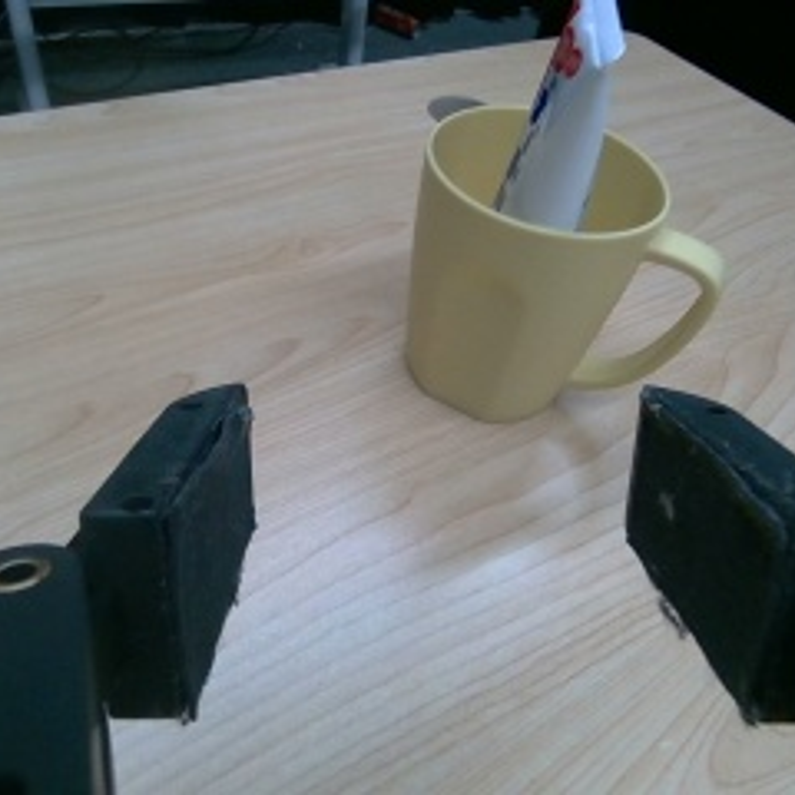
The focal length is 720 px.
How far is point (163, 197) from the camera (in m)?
0.383
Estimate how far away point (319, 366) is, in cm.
31.4
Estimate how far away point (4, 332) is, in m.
0.304
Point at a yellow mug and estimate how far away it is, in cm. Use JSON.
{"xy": [518, 286], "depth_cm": 24.4}
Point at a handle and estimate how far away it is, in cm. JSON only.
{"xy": [680, 253], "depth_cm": 24.4}
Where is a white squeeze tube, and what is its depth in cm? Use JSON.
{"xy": [541, 197], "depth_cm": 22.3}
